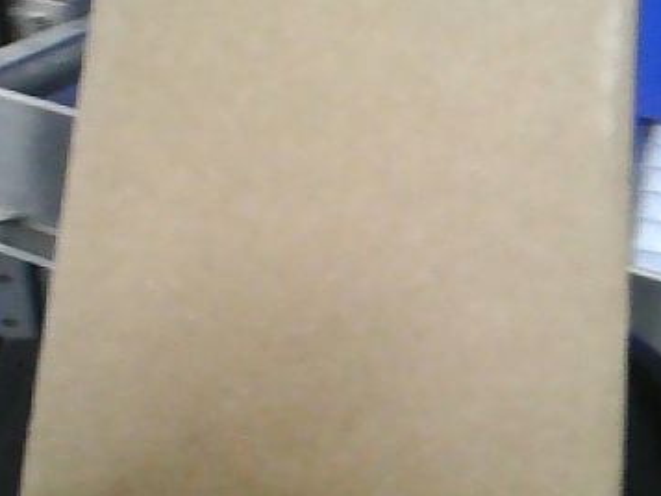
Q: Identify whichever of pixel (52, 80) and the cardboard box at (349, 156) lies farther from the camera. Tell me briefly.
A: pixel (52, 80)
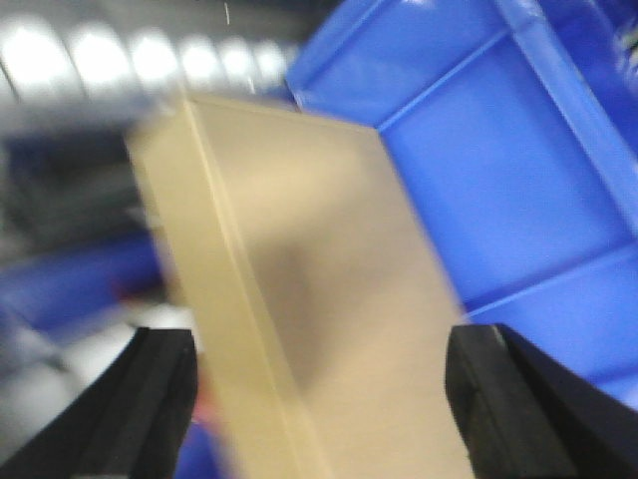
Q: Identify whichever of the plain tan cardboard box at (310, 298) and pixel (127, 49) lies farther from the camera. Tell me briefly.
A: pixel (127, 49)
